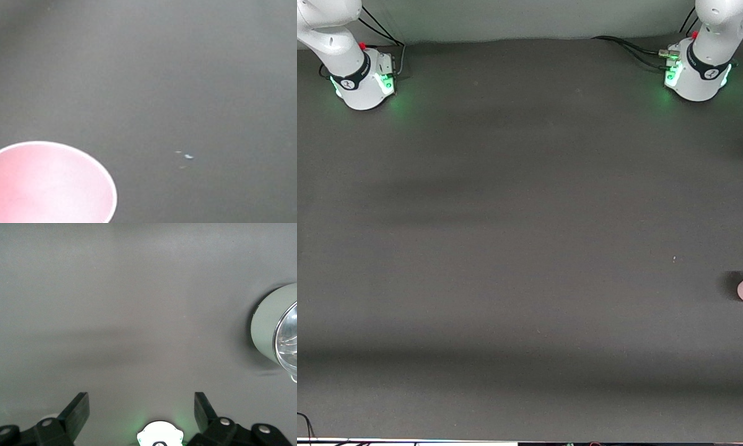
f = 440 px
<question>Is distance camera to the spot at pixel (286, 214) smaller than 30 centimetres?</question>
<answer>Nope.</answer>
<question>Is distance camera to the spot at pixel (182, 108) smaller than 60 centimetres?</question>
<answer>Yep.</answer>
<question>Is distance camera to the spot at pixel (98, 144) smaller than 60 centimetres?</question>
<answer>Yep.</answer>
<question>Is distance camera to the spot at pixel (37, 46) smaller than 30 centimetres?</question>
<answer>Nope.</answer>
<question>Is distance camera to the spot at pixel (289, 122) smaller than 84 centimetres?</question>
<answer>Yep.</answer>
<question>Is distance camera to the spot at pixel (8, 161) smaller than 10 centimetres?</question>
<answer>Nope.</answer>
